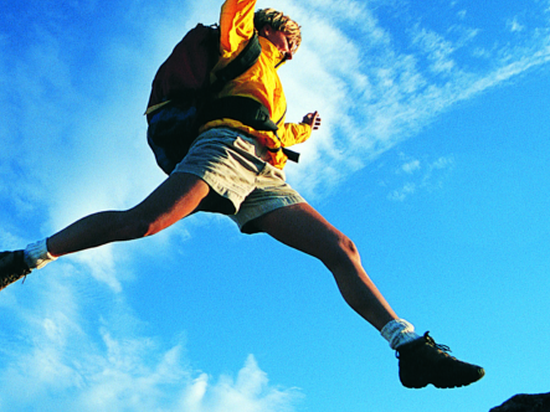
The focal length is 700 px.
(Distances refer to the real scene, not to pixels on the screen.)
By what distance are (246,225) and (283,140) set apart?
99 cm

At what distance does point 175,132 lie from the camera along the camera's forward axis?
5959 mm

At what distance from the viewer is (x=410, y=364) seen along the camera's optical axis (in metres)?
4.87

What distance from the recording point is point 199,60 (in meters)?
6.00

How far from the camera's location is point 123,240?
513 centimetres

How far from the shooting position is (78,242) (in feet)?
16.8

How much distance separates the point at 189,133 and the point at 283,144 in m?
0.97

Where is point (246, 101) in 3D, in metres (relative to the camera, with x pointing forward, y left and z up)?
(5.94, 0.26, 0.89)

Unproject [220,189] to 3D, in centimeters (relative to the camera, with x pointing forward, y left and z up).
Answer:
(554, 44, 14)

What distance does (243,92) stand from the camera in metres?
5.99

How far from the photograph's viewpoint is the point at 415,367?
15.9ft

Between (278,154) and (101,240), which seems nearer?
(101,240)

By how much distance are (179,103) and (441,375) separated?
9.86ft

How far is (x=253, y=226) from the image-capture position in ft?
19.9

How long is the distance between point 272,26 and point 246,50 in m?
0.84

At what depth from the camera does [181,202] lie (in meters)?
5.32

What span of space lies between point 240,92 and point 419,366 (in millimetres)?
2641

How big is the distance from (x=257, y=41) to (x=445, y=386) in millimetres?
3178

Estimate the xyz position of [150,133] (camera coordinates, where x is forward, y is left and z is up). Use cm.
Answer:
(610, 111, 65)
